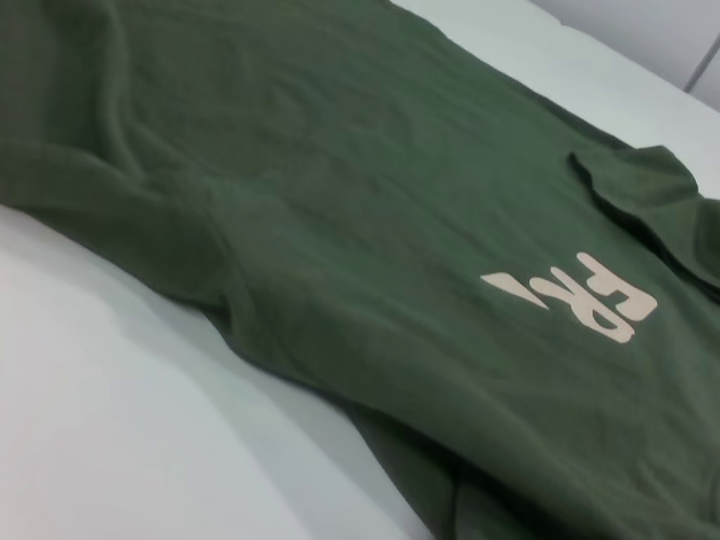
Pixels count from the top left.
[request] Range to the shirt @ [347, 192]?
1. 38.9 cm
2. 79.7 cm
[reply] 1
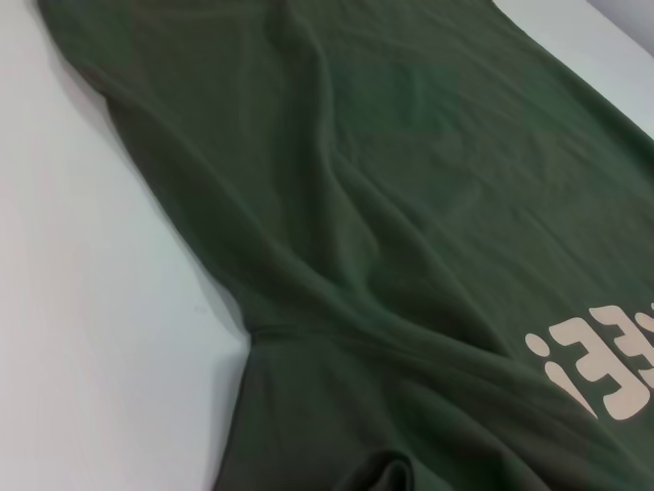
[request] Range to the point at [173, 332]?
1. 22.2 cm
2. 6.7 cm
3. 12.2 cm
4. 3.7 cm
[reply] 1
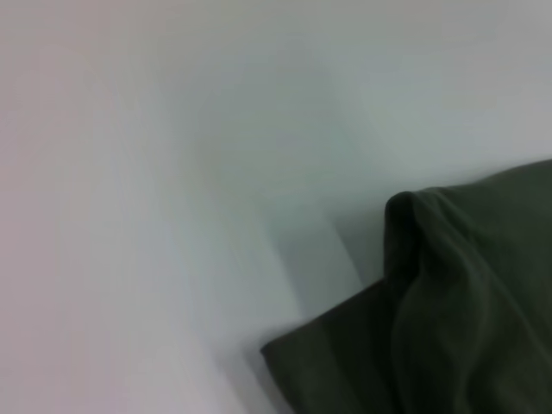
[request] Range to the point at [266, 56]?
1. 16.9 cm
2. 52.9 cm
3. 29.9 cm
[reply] 3
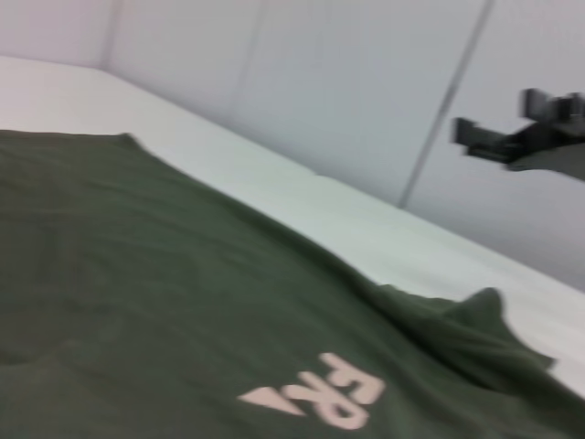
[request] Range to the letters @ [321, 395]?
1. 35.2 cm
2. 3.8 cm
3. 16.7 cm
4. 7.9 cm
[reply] 1
